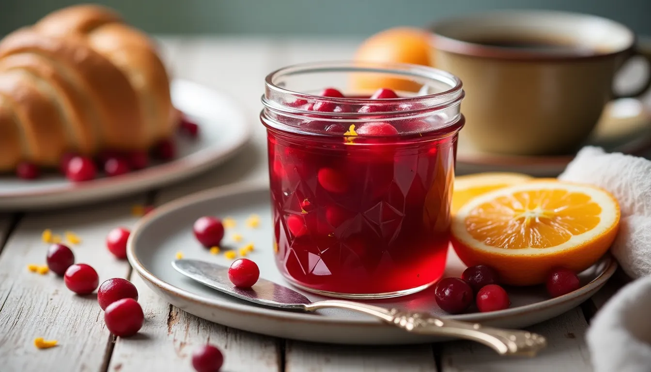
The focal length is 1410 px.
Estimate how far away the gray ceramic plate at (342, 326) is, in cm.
59.6
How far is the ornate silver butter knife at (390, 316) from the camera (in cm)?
54.8
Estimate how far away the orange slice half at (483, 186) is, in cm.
67.1
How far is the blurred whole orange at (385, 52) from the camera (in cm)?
90.6
